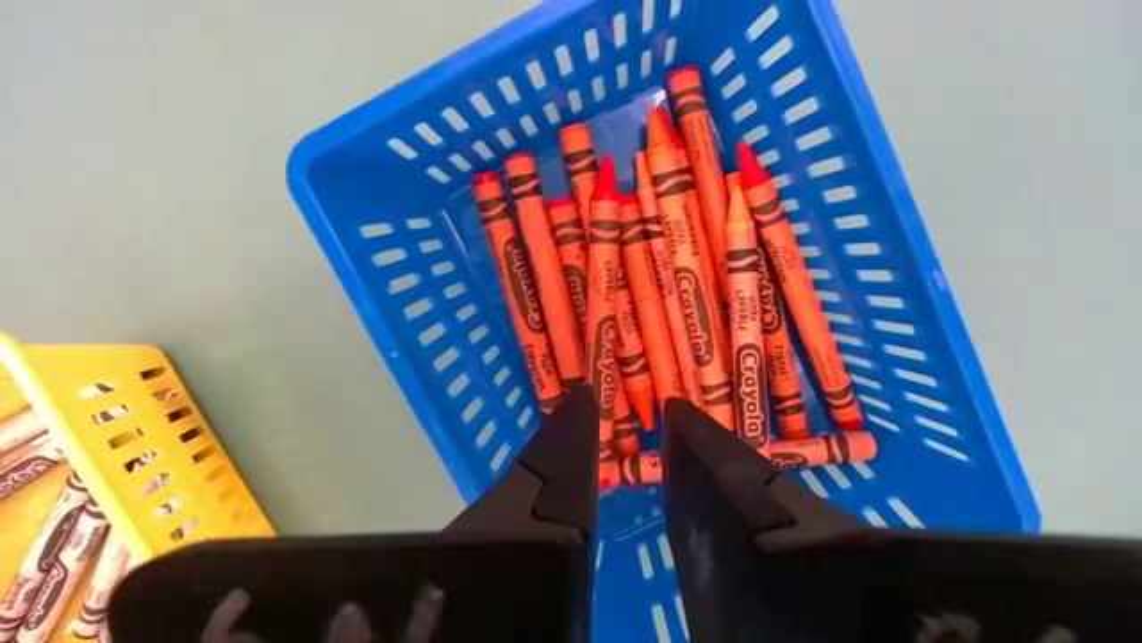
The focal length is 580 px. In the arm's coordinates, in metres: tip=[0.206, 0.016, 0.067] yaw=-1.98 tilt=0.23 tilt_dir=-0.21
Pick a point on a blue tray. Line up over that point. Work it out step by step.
Blue tray: at (377, 179)
Spot straight below the gripper: (624, 368)
Error right in the picture ≈ -0.060 m
Error up in the picture ≈ 0.049 m
Picture right, in the arm's axes = (cos(yaw), sin(yaw)) = (cos(-1.98), sin(-1.98)) = (-0.398, -0.917)
Picture up, in the arm's axes = (-sin(yaw), cos(yaw)) = (0.917, -0.398)
Move = error right * picture right + error up * picture up = -0.060 * (-0.398, -0.917) + 0.049 * (0.917, -0.398) = (0.069, 0.036) m
Target = tip + move = (0.206, 0.016) + (0.069, 0.036) = (0.275, 0.052) m
Distance to move = sqrt(0.069^2 + 0.036^2) = 0.078 m
Lined up already (within 0.02 m)? 0.078 >= 0.02, so no
